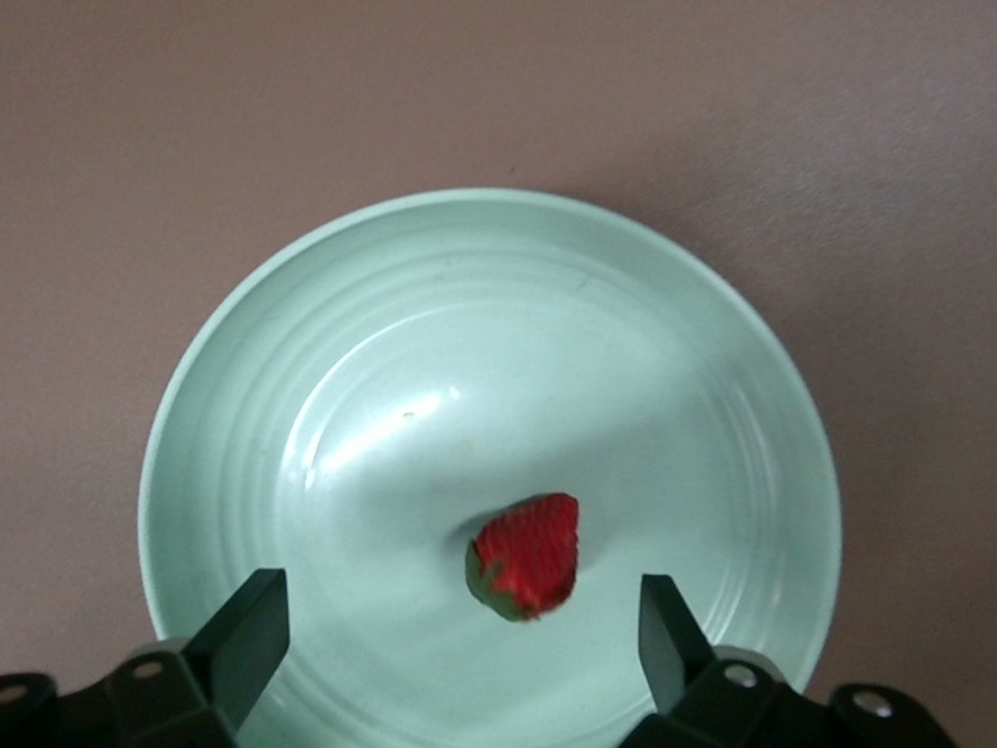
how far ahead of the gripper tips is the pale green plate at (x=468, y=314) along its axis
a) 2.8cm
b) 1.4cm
a)
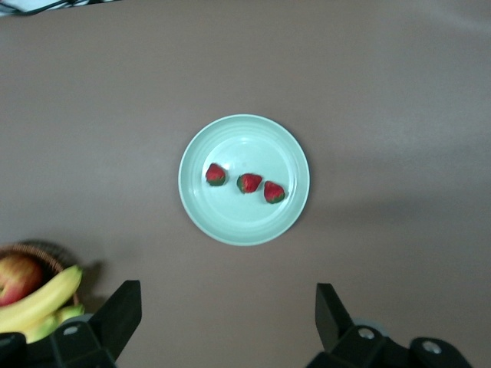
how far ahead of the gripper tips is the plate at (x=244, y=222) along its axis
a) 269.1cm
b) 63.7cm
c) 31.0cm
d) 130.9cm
c)
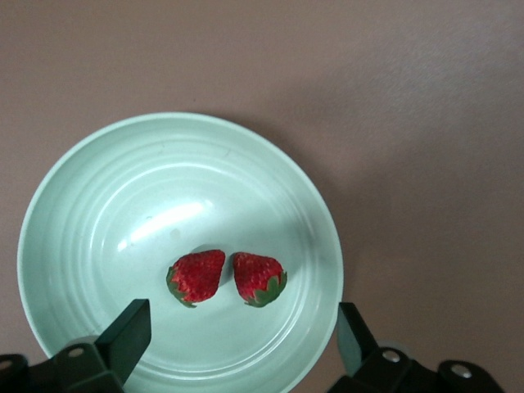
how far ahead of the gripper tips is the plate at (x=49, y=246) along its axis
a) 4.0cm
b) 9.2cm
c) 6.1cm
a)
